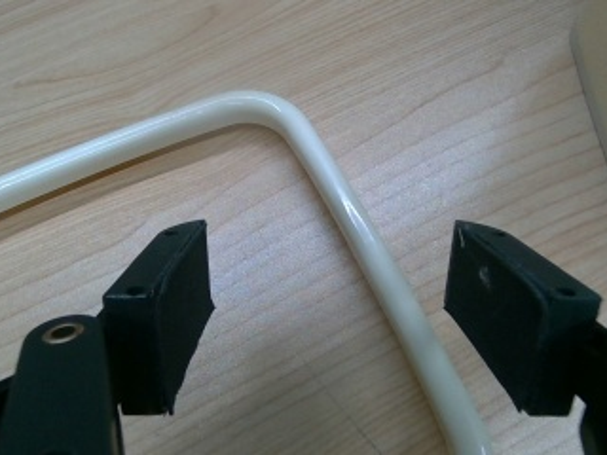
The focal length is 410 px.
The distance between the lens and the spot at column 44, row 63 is 185 mm.
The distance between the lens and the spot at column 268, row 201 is 149 mm.
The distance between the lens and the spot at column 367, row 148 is 157 mm.
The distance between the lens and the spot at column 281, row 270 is 138 mm.
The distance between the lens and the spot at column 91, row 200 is 153 mm.
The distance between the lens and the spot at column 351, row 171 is 153 mm.
